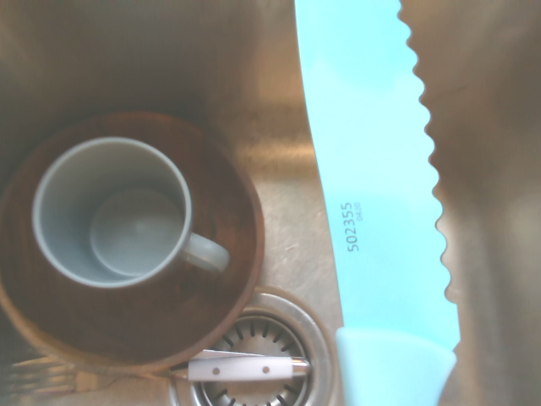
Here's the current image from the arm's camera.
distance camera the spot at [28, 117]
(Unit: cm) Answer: roughly 34.6cm
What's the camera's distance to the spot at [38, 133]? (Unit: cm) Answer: roughly 36.1cm
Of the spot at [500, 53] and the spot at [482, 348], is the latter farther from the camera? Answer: yep
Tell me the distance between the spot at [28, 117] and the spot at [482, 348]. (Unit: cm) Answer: roughly 36.0cm
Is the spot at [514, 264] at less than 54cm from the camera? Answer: yep
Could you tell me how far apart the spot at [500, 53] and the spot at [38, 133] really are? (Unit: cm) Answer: roughly 31.3cm
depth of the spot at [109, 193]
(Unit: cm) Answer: roughly 38.1cm
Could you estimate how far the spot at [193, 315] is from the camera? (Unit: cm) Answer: roughly 37.3cm
